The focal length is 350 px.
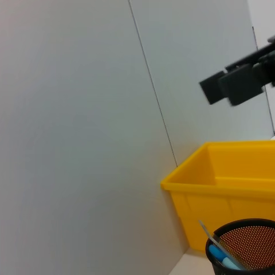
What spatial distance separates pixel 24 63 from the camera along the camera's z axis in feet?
1.061

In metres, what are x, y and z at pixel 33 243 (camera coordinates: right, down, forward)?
(-0.098, 0.100, 0.326)

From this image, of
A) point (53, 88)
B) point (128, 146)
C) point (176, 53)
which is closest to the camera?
point (53, 88)

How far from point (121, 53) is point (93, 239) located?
0.223 metres

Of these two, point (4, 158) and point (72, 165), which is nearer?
point (4, 158)

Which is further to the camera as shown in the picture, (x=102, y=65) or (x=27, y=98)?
(x=102, y=65)

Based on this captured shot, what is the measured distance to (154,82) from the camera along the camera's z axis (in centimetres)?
48.2

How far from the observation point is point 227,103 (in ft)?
2.171

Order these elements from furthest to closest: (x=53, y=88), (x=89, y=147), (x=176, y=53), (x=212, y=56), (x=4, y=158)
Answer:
(x=212, y=56), (x=176, y=53), (x=89, y=147), (x=53, y=88), (x=4, y=158)

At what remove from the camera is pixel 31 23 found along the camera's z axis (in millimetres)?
331

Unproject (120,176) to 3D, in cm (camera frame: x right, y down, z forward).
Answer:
(-2.1, 4.7, 42.2)

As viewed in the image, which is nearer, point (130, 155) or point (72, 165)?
point (72, 165)

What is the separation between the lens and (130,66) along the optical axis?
1.455 feet

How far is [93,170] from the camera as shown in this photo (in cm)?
38.7

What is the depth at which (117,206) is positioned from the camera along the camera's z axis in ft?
1.364

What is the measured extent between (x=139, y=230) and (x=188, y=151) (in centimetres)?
15.8

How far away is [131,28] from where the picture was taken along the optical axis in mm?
448

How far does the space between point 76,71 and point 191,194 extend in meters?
0.217

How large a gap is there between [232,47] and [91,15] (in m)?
0.373

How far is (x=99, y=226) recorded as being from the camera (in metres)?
0.392

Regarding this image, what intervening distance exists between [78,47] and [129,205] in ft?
0.650

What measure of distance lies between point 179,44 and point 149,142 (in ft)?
0.554

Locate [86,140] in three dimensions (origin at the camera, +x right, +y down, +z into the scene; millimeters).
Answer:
(-56, 3, 382)
